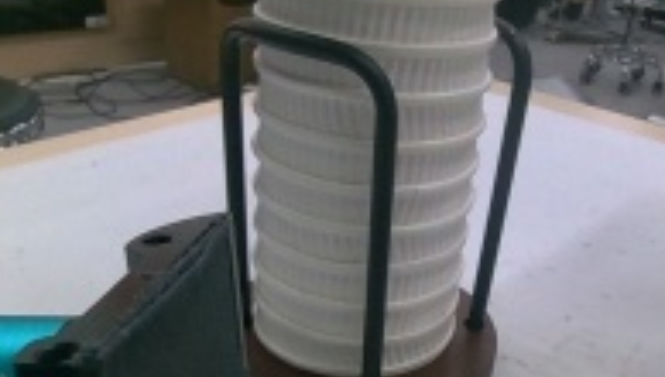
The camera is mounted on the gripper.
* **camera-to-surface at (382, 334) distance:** 23.8cm
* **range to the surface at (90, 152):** 47.2cm
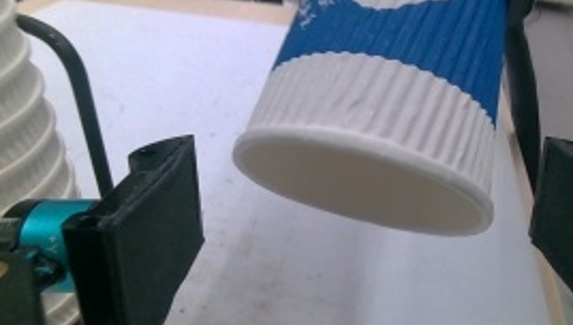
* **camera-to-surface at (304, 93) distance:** 10.4cm
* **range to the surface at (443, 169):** 9.4cm
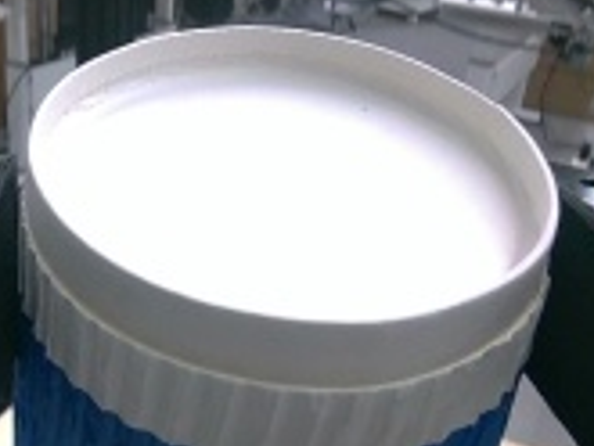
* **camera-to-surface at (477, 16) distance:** 154.0cm
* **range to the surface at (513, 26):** 153.9cm
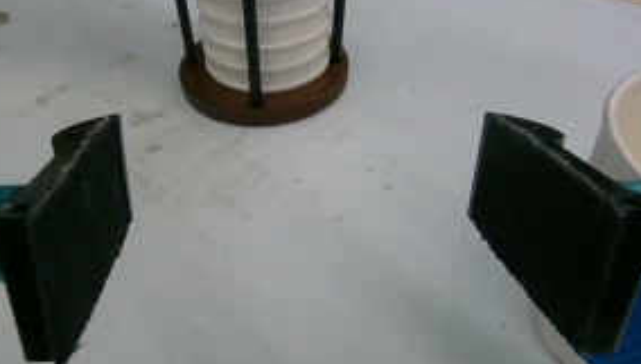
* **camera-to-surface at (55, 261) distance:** 7.1cm
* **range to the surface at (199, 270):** 20.8cm
